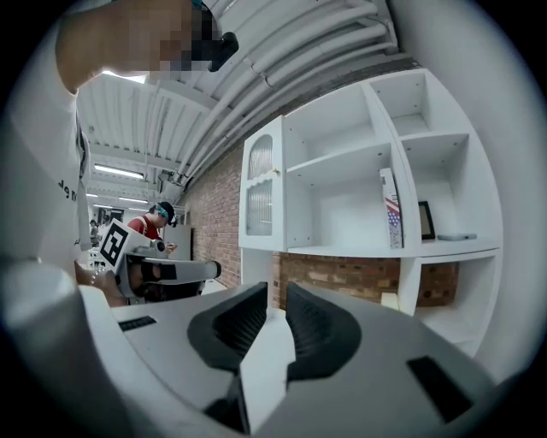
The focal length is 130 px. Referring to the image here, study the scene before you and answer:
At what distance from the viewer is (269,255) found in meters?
0.789

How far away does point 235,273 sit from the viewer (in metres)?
1.202

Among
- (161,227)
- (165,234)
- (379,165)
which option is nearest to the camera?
(379,165)

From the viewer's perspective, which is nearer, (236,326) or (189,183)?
(236,326)

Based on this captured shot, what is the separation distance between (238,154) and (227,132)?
32.2 cm

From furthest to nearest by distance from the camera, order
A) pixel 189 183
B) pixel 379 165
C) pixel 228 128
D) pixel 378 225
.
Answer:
pixel 189 183, pixel 228 128, pixel 378 225, pixel 379 165

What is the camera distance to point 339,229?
56.6 cm

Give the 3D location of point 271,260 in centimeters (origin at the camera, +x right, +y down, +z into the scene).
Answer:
(-2.4, 26.6, 79.7)

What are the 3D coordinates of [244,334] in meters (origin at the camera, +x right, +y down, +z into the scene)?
(-0.022, 0.084, 0.073)

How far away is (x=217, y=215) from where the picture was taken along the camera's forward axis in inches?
62.06

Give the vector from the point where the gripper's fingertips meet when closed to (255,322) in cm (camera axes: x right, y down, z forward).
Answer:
(-0.9, 3.1, -1.9)

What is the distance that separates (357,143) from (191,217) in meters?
2.991

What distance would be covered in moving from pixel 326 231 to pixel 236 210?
93.7cm

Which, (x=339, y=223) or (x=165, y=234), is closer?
(x=339, y=223)

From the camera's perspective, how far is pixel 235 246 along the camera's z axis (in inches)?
48.37

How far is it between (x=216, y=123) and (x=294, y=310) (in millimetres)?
2061

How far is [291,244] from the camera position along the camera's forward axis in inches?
19.34

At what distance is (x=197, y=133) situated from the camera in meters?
1.254

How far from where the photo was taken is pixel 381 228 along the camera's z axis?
447 mm

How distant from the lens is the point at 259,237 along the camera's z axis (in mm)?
548

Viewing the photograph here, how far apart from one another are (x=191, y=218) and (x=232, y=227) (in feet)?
5.607

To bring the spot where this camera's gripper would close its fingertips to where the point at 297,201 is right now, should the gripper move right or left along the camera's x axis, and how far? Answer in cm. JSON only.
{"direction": "right", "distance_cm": 10.6}

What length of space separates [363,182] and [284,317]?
0.869 m

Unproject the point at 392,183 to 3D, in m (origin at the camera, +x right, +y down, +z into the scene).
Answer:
(0.358, -0.107, 0.307)

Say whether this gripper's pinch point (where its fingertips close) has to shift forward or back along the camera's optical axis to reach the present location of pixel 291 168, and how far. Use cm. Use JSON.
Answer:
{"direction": "forward", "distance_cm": 38.5}

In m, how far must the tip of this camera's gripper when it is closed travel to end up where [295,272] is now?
0.736

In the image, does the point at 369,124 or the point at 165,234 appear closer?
the point at 369,124
